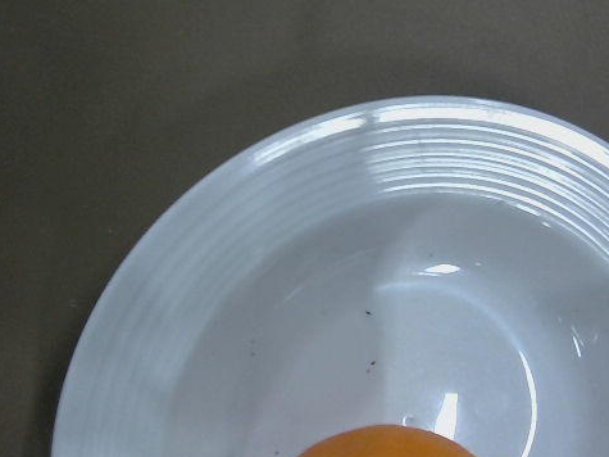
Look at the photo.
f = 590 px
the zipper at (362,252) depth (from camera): No zipper in view
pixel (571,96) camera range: 0.208 m
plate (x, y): (446,149)
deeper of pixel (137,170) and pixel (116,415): Pixel (137,170)
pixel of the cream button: Not found
